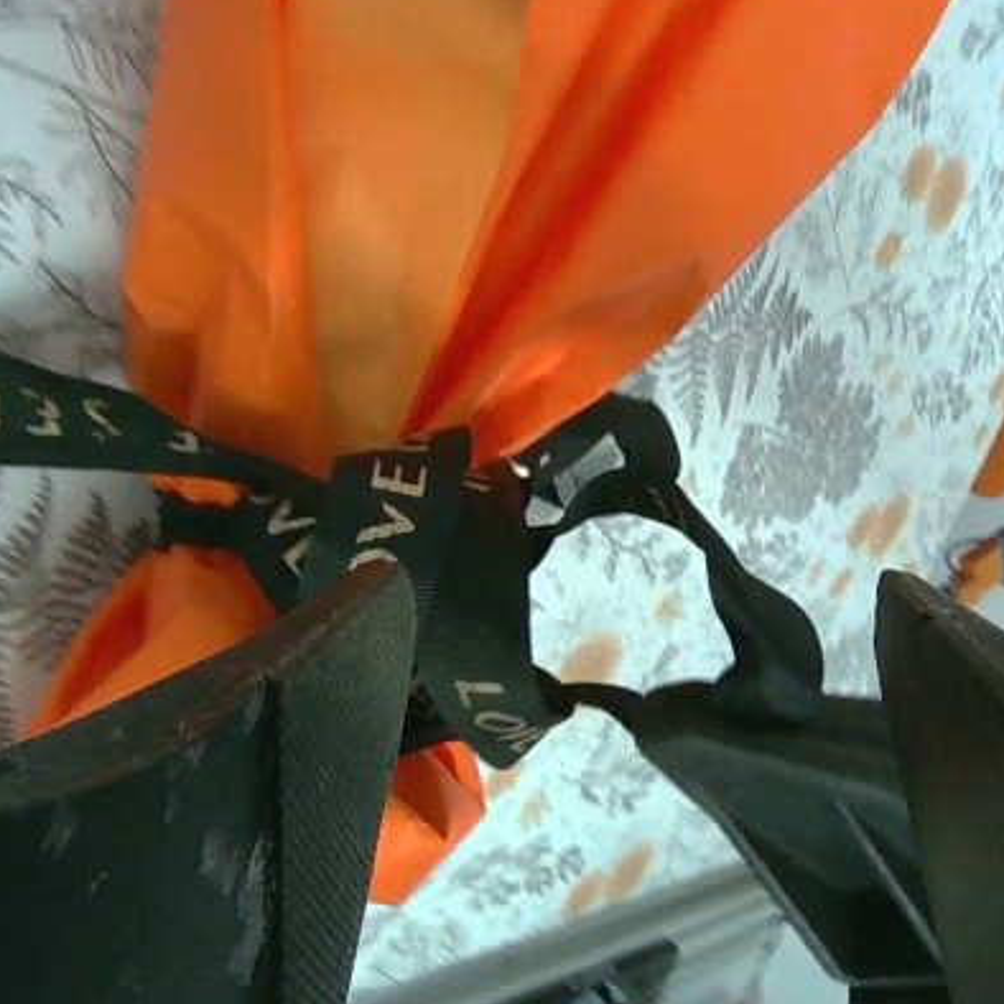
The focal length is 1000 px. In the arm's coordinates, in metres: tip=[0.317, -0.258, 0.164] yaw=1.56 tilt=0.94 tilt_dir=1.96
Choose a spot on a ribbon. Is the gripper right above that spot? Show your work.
Ribbon: at (426, 518)
Spot straight below the gripper: (240, 378)
Offset right in the picture ≈ 0.002 m
Offset up in the picture ≈ -0.012 m
Picture right, in the arm's axes = (cos(yaw), sin(yaw)) = (cos(1.56), sin(1.56)) = (0.011, 1.000)
Picture up, in the arm's axes = (-sin(yaw), cos(yaw)) = (-1.000, 0.011)
Move = offset right * picture right + offset up * picture up = 0.002 * (0.011, 1.000) + (-0.012) * (-1.000, 0.011) = (0.012, 0.002) m
Goal = tip + move = (0.317, -0.258) + (0.012, 0.002) = (0.329, -0.256) m
Length of the move = sqrt(0.012^2 + 0.002^2) = 0.012 m
Lined up (within 0.02 m)? 0.012 < 0.02, so yes
